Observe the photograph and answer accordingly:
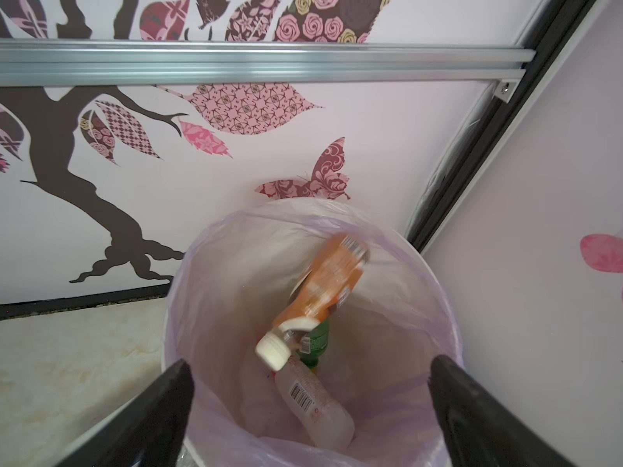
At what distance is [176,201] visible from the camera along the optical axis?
1.445 ft

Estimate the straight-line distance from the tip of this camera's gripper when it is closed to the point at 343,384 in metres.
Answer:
0.418

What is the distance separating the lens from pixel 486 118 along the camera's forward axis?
0.399m

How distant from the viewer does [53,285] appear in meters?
0.516

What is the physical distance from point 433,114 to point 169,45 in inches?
14.58

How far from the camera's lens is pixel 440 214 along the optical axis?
54.4 cm

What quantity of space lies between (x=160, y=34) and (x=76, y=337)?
1.677 feet

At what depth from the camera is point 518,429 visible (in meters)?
0.063

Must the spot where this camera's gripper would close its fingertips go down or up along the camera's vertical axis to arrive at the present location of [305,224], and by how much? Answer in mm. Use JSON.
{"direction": "up", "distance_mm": 58}

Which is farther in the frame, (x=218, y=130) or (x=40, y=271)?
(x=40, y=271)

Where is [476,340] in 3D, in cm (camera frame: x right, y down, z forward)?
(31.7, 19.2, 51.5)

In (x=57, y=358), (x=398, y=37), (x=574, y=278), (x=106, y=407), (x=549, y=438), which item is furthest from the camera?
(x=57, y=358)

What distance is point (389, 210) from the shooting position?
23.00 inches

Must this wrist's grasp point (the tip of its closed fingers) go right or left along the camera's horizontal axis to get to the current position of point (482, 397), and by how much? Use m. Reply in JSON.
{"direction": "right", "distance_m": 0.048}

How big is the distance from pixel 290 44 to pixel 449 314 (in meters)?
0.303

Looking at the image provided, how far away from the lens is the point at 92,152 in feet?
1.141

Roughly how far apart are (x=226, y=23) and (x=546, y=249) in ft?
1.595

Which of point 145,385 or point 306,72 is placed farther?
point 145,385

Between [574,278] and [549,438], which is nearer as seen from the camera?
[574,278]

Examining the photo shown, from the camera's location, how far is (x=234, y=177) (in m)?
0.430

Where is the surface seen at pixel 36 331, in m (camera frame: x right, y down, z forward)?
(-0.504, 0.168, 0.483)

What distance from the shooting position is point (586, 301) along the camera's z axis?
33.0 cm

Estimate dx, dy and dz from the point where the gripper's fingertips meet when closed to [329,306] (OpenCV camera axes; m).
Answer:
(0.021, 0.026, 0.188)

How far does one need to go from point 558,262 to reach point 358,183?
1.020ft

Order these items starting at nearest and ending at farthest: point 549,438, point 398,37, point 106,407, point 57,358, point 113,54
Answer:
point 113,54
point 398,37
point 549,438
point 106,407
point 57,358

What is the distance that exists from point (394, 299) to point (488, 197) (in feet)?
0.876

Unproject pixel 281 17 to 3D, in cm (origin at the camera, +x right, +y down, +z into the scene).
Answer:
(-3.2, -21.8, 27.2)
